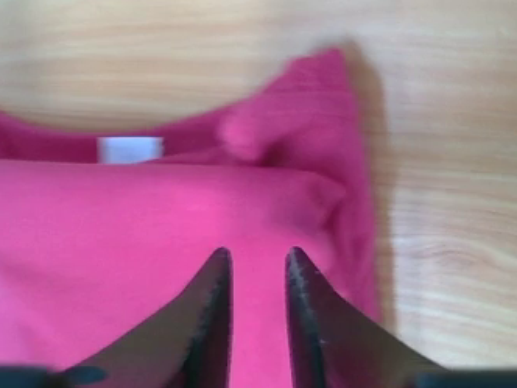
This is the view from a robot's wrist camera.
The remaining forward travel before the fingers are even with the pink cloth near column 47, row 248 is 4 centimetres.
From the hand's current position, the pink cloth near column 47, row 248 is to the left.
